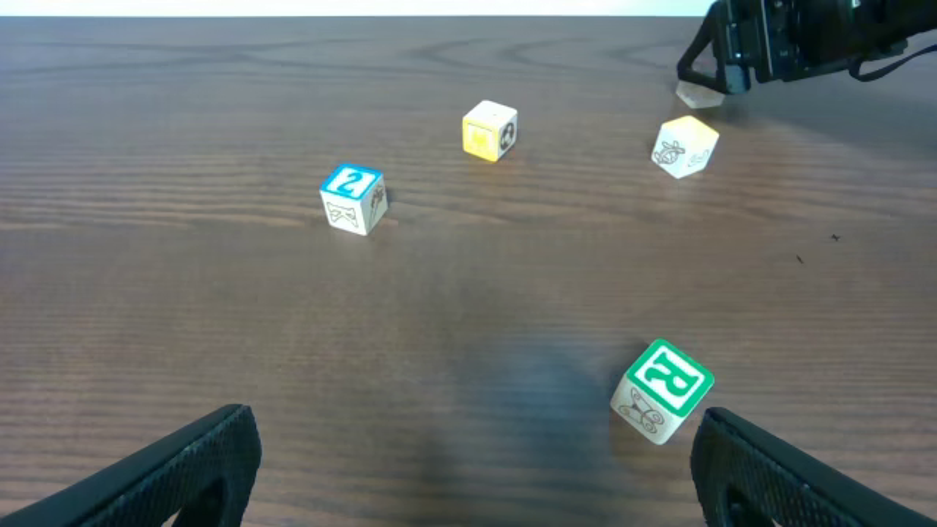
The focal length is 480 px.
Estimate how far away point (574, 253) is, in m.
0.30
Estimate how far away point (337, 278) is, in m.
0.28
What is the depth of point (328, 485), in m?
0.20
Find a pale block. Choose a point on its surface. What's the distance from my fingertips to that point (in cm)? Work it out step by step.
Where the fingertips would meet: pixel (467, 432), depth ≈ 9.5 cm
Pale block: pixel (353, 191), depth ≈ 28.6 cm
Ahead = object depth - fingertip depth = 28.6 - 9.5 = 19.1 cm
Right of the fingertips ≈ -7.1 cm
Down from the fingertips ≈ -7.8 cm
Distance = √(ahead² + right² + down²) = √(19.1² + (-7.1)² + (-7.8)²) = 21.8 cm
